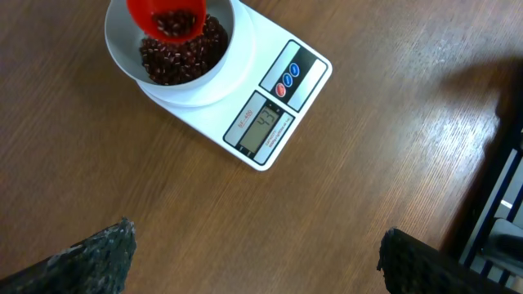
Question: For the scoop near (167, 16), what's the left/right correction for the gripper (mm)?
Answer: left: 77mm

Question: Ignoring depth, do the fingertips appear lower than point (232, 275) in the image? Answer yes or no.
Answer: no

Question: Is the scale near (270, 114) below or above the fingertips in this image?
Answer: above

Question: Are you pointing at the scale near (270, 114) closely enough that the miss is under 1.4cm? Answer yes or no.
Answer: no

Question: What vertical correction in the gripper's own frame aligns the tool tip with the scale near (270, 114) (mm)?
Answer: down: 27mm

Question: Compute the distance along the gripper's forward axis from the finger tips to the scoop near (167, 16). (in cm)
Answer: 17.2cm

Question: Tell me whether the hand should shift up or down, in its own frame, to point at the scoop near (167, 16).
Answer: up

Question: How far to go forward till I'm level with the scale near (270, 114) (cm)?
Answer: 21.6cm

